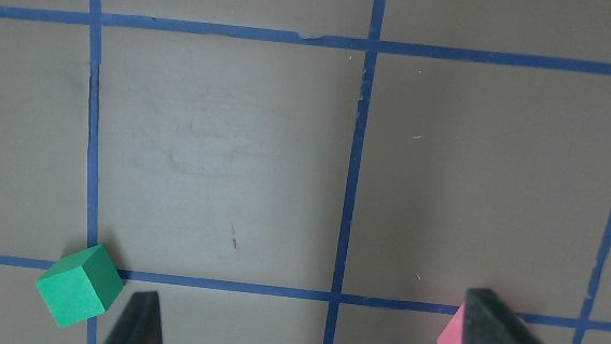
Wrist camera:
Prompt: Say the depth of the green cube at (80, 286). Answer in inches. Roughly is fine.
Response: The camera is 17 in from the green cube at (80, 286).

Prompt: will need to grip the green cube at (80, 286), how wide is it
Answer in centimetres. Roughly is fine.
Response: 7 cm or so.

